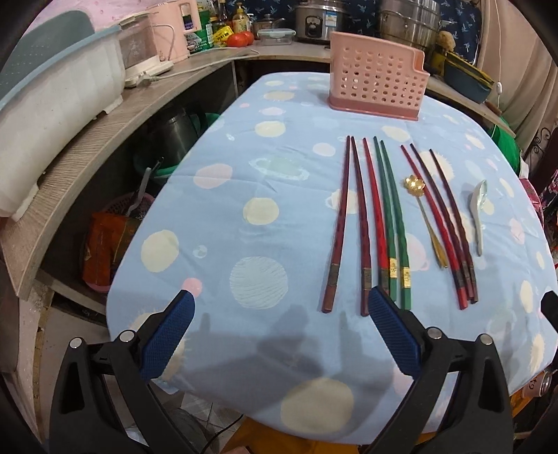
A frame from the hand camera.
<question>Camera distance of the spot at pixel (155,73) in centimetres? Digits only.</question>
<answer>37.5</answer>
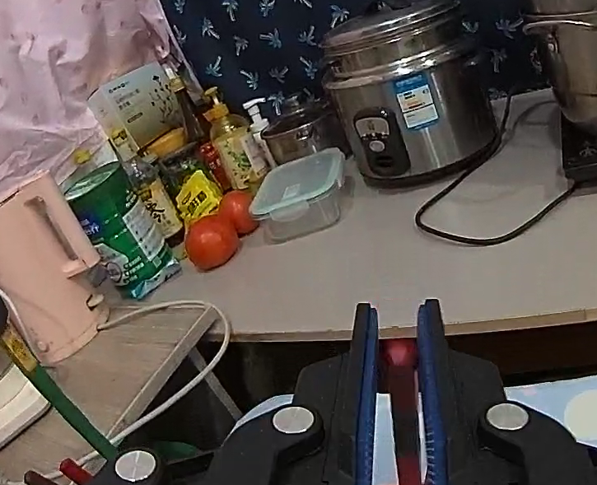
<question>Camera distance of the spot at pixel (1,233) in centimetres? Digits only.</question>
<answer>63.0</answer>
